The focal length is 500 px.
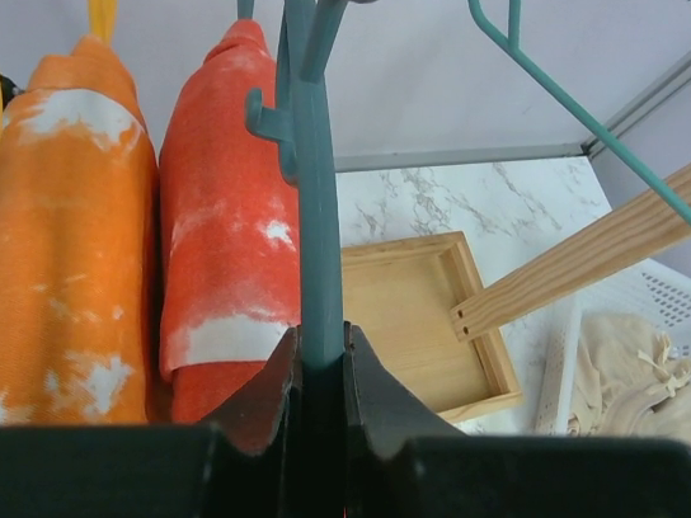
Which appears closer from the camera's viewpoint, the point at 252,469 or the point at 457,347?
the point at 252,469

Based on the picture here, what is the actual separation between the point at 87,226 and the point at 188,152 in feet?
0.196

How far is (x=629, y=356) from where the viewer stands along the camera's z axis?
640mm

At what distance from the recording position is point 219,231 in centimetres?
20.5

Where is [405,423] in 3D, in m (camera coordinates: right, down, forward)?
(0.010, 0.027, 0.081)

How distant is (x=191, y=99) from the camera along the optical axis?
9.68 inches

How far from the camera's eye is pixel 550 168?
2.824 ft

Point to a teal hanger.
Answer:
(319, 217)

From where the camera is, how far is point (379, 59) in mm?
593

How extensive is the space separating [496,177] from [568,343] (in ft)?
1.047

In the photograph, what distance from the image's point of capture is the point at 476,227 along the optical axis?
2.509 feet

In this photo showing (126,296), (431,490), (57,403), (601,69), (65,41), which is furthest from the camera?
(601,69)

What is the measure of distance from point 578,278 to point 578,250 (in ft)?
0.089

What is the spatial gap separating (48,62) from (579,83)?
731 millimetres

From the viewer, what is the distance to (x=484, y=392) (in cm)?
64.9

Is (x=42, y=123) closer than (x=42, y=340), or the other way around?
(x=42, y=340)

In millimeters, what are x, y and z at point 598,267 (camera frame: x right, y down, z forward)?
(226, 7, 450)

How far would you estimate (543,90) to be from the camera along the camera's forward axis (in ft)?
2.422
